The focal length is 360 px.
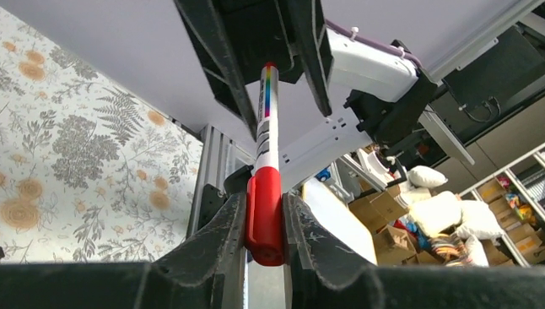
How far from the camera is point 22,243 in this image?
1.415ft

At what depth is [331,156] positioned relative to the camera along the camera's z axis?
0.58 metres

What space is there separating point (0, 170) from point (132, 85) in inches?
15.77

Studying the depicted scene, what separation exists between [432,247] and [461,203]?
2.151ft

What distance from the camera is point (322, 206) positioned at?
3.535 ft

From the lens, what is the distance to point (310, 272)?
0.226 feet

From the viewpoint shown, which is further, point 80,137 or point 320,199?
point 320,199

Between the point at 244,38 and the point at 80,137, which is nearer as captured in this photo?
the point at 244,38

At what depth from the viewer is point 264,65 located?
224mm

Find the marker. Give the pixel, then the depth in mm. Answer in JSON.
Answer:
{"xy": [267, 127], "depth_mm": 172}

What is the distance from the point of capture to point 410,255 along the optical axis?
2.24m

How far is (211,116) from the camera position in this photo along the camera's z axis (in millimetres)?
909

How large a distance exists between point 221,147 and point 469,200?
356.9 cm

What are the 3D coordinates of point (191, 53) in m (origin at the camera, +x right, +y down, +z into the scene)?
(-0.178, -0.222, 0.801)

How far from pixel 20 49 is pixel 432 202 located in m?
3.68

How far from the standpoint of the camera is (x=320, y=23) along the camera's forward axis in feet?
0.71

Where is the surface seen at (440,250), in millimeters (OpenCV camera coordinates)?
(1552, 883, 3313)
